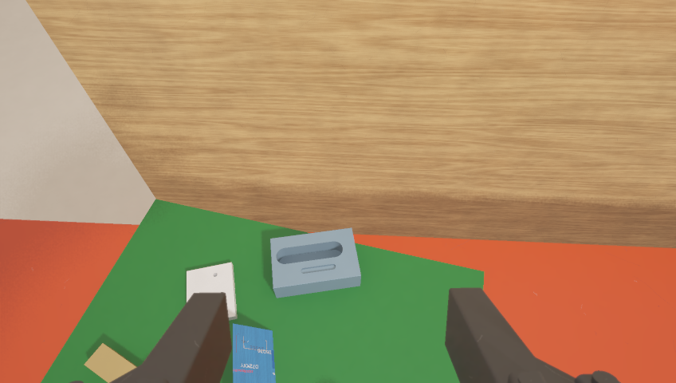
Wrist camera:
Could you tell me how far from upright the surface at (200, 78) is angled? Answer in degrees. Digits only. 0
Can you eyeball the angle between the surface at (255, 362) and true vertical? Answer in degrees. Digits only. 39
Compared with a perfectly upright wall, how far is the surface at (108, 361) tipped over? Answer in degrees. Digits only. 90
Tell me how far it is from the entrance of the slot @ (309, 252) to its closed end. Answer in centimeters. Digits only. 2.1
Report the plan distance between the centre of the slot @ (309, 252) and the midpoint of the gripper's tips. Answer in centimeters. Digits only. 18.0
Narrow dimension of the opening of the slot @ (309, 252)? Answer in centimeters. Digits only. 2.1
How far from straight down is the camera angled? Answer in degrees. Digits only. 36
